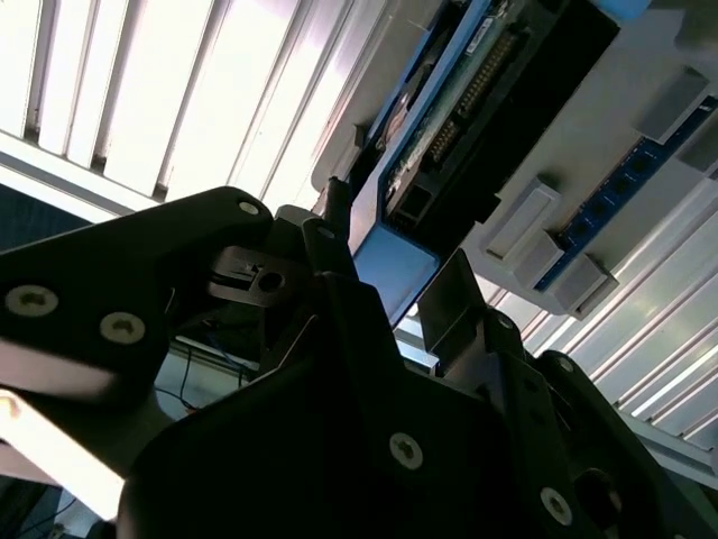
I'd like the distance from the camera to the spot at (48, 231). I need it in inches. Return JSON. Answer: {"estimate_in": 48.1}
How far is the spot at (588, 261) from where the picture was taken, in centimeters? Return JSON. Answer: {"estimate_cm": 28.7}
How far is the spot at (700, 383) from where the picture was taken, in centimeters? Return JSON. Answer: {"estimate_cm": 36.0}
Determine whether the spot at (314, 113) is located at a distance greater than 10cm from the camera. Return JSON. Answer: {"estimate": true}
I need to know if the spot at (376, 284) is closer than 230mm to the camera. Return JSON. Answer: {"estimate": true}
